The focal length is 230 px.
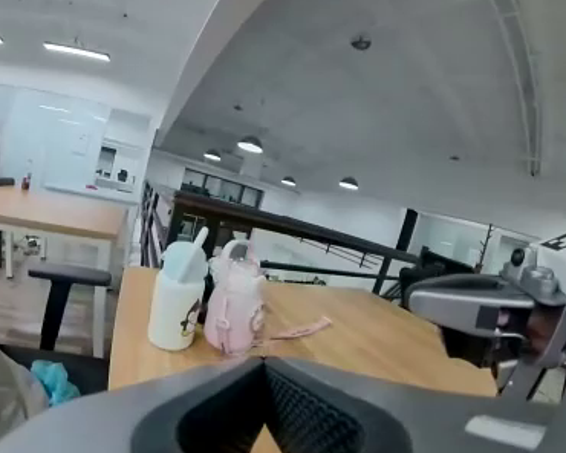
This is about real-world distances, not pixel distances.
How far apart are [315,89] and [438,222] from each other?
483.0 cm

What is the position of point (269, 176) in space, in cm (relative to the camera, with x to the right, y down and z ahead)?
(-40.1, -158.0, 718.8)

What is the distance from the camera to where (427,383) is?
0.427 metres

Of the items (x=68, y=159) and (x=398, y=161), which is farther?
(x=398, y=161)

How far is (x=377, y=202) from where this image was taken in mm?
6752

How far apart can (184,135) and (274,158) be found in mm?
2711

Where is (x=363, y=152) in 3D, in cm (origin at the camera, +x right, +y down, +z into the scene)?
(204.2, -188.6, 562.7)

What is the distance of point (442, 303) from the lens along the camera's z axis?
15.6 cm

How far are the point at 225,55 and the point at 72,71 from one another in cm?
324.8

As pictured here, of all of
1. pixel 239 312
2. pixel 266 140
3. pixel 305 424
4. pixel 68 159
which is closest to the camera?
pixel 305 424

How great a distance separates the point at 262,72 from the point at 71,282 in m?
4.199

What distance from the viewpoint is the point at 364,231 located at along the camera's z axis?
682.2 cm

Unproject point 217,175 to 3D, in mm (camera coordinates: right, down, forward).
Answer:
(-2006, -1621, 6907)

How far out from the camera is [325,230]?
1.248 metres

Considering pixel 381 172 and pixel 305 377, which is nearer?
pixel 305 377

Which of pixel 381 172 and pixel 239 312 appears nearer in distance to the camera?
pixel 239 312

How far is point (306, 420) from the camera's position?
0.220 feet

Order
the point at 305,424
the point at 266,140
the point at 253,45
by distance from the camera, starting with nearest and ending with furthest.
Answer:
the point at 305,424, the point at 253,45, the point at 266,140

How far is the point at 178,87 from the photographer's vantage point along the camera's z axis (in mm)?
2373

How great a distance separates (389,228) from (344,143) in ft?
9.377

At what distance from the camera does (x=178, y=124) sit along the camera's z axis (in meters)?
5.578

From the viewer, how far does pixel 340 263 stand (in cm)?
638.2

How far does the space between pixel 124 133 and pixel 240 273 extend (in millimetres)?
5525
